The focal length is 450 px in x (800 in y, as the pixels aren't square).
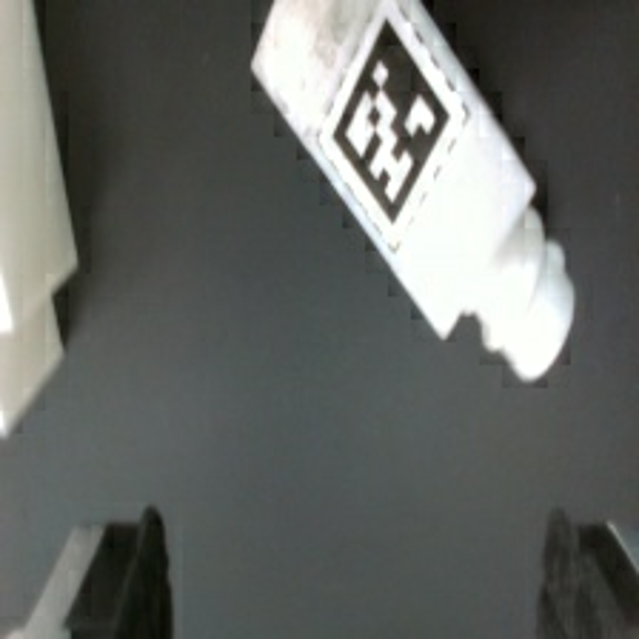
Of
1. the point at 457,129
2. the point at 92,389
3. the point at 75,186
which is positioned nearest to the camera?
the point at 457,129

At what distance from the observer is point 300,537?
18.2 cm

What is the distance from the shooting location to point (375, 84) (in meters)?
0.106

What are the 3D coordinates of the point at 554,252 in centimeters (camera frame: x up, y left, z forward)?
(0.9, -6.2, 12.2)

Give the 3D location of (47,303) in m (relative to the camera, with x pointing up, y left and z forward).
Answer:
(0.002, 0.102, 0.166)

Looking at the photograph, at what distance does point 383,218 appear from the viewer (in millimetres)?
114

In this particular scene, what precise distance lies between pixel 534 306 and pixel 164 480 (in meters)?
0.143

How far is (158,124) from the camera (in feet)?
0.486

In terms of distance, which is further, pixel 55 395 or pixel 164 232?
pixel 55 395

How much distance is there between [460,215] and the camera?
0.110 m

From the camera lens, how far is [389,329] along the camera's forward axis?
0.154 meters

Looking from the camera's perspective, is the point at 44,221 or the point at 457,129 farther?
the point at 44,221

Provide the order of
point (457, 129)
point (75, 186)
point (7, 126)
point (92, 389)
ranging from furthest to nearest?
point (92, 389), point (75, 186), point (7, 126), point (457, 129)

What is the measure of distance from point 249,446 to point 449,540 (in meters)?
0.079

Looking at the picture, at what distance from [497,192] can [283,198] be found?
0.224 ft

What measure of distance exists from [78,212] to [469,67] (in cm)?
13.4

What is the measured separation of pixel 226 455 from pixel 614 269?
0.138 meters

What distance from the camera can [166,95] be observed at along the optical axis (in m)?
0.145

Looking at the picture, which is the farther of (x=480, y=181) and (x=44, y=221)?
(x=44, y=221)

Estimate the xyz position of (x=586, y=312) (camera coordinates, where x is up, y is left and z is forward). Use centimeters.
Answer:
(0.0, -8.2, 14.2)

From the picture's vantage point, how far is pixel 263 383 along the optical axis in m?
0.166

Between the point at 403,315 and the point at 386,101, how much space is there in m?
0.055

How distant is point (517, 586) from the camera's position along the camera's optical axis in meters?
0.172
